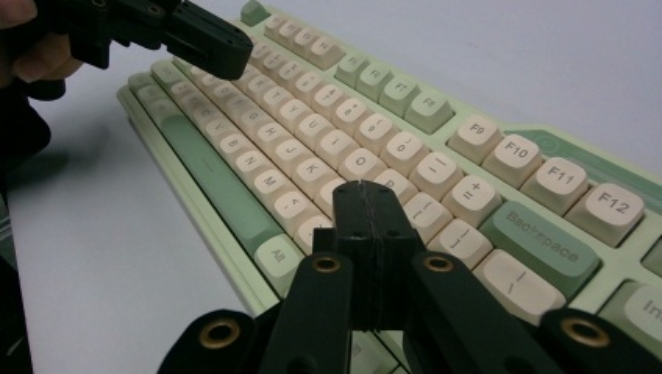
Relative to the camera, the point at (167, 239) sits at a depth of 18.8 cm.
The additional distance from the camera to the point at (19, 74), beyond the point at (302, 204), is 3.0 cm.
The estimated depth of the point at (192, 231) from the camera is 18.9 cm.
The camera sees the point at (603, 183) at a depth of 12.3 cm.
The real-world distance between the point at (302, 204) and the point at (192, 231) is approximately 7.6 cm.
In the real scene, the point at (167, 239) and the point at (603, 183) are separated by 20.3 cm, point to point.
In camera coordinates, the point at (478, 69) has a depth of 23.6 cm.
From the point at (19, 74) to the point at (595, 64) it is 34.3 cm.
